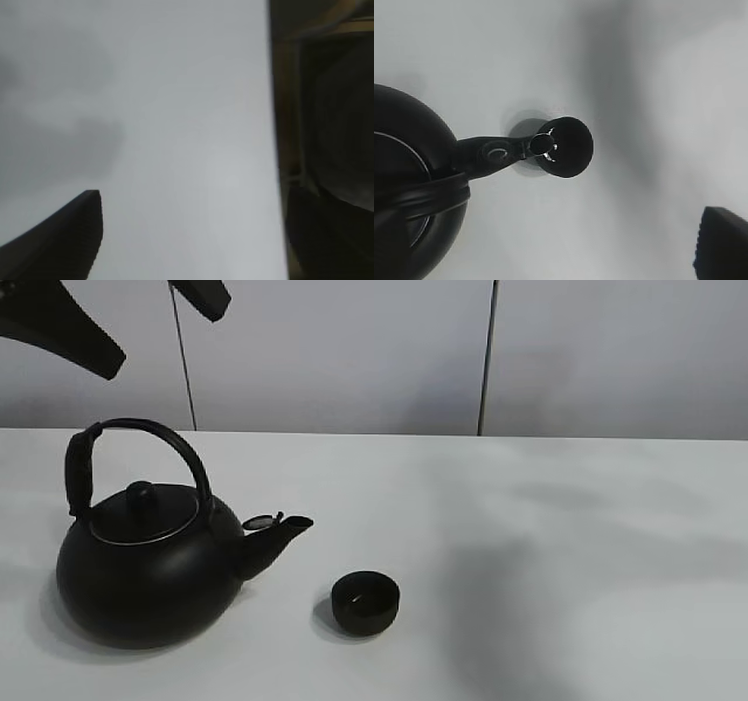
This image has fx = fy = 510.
I'd like the distance from the camera to the point at <610, 33>. Measure in millimetres.
427 millimetres
Is it the case that the point at <470, 259> is closer to the camera than the point at <604, 131>? (Y/N)
Y
depth of the point at <384, 64>
Measure in millimetres.
339 millimetres
The point at <580, 262> is how far from the camera? Measure in millimetres.
401 millimetres
